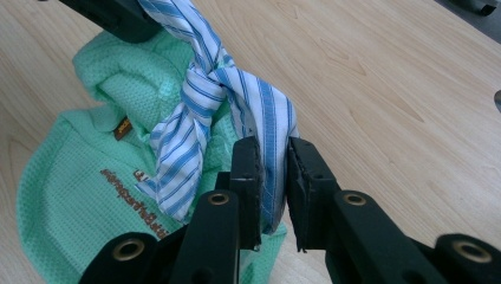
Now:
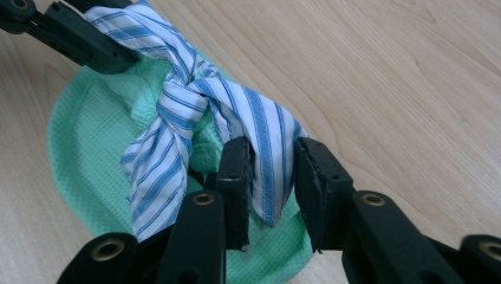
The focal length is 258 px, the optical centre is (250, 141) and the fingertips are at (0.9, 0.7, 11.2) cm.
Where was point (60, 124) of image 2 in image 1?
[29, 187]
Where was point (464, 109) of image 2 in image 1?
[391, 151]
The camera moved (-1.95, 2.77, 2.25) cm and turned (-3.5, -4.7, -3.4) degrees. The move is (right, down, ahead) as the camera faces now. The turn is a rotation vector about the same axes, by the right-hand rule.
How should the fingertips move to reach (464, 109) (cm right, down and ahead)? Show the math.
Match in image 1: (391, 151)
Lens distortion: small
Corrected for the turn = (391, 151) rotated by (3.5, 4.7, 3.4) degrees = (419, 145)
Parallax in x = 419 − 464 = -45 px
Pixels from centre = 419 − 250 = 169 px
Depth = (focal length × move right − pixels from centre × move ahead) ÷ parallax = (258 × (-1.95) − 169 × 2.25) ÷ (-45) = (-503.1 − 380.25) ÷ (-45) = -883.35 ÷ (-45) = 19.6 cm
Right of the camera ≈ 16.5 cm
Down from the camera ≈ -2.5 cm
Offset = (right, down, depth) − fingertips = (16.5, -2.5, 19.6) − (0.9, 0.7, 11.2) = (15.6, -3.2, 8.4) cm
Is that point where the fingertips would close? no
